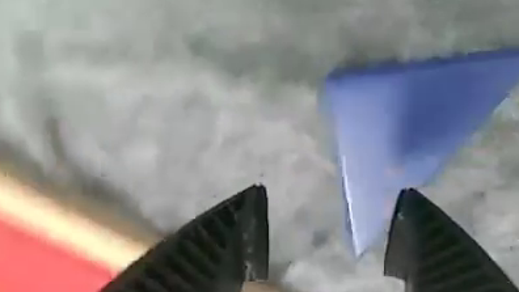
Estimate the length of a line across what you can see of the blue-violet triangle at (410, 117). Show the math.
Physical span ~ 3.1 cm
Opposite edges: (357, 67), (450, 155)
Span in the image = sqrt((450 - 357)**2 + (155 - 67)**2) = 128 px
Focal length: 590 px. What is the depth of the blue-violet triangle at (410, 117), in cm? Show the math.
Distance = focal length * physical span / span in the image = 590 * 3.1 / 128 = 14.3 cm
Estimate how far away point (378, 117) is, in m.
0.14
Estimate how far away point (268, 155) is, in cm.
15.2
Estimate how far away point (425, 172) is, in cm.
14.6
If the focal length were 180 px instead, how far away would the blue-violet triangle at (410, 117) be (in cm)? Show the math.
Distance = focal length * physical span / span in the image = 180 * 3.1 / 128 = 4.4 cm
